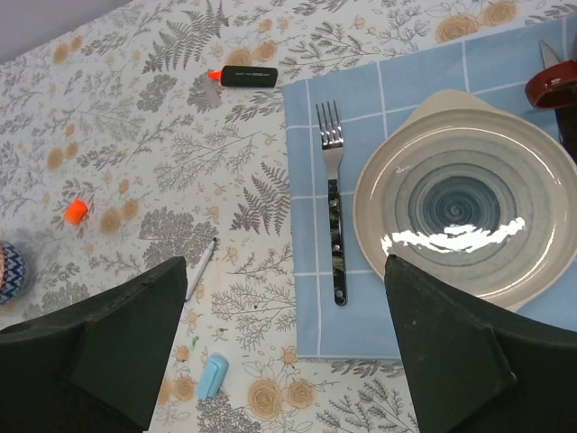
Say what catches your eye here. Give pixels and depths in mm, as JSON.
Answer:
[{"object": "orange-red cap", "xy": [76, 211], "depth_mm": 523}, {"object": "black marker", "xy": [245, 77], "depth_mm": 439}]

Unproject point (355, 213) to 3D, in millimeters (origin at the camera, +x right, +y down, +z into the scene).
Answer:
(65, -7, 343)

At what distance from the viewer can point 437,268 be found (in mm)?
321

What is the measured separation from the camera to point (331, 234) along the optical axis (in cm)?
36.5

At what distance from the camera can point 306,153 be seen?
396 millimetres

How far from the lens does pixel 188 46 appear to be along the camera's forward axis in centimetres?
50.6

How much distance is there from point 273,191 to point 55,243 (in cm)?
37.7

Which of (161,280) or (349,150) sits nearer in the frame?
(161,280)

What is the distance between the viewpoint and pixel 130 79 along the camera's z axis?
0.542 m

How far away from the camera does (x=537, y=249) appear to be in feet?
0.959

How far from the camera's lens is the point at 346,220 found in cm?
36.5

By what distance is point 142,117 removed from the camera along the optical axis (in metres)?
0.517

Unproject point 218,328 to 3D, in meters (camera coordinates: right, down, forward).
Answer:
(-0.081, 0.126, 0.410)

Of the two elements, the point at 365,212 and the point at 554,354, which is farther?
the point at 365,212

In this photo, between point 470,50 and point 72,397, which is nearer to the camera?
point 72,397

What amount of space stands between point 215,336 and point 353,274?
0.179 meters

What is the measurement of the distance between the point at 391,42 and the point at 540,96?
17.1 centimetres

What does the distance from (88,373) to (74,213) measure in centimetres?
52.5
